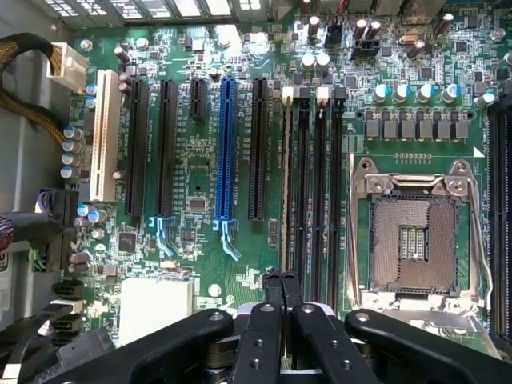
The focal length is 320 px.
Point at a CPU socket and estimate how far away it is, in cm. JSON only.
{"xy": [416, 241], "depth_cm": 18.9}
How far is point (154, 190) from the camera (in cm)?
20.8
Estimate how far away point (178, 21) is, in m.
0.212
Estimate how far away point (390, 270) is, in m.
0.188
